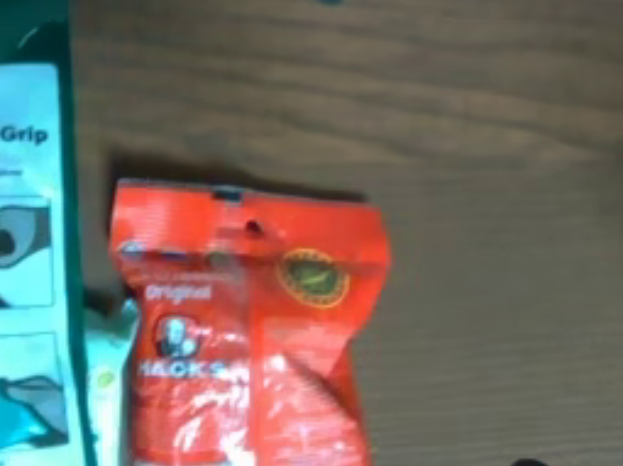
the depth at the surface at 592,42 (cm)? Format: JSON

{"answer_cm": 41}

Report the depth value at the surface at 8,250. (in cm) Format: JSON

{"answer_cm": 26}

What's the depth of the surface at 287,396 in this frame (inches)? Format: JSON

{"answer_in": 12}

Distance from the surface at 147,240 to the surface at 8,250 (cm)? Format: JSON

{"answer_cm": 6}

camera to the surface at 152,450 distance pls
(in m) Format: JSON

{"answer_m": 0.28}

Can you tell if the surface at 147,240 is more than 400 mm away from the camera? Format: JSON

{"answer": false}

